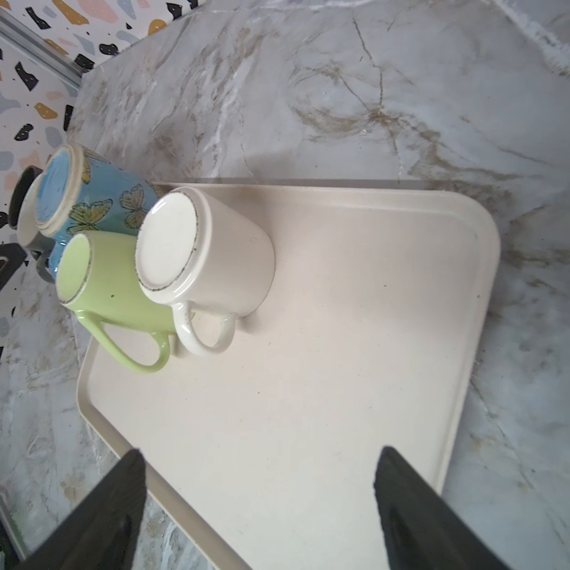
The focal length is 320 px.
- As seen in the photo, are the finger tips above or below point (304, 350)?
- Below.
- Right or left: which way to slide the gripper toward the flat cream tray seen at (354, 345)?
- Right.
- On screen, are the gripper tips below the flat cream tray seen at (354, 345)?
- Yes.
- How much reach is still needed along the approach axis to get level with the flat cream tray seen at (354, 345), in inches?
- 4.4 in.
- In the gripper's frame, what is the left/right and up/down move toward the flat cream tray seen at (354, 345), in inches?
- 2.4 in right, 1.7 in down.
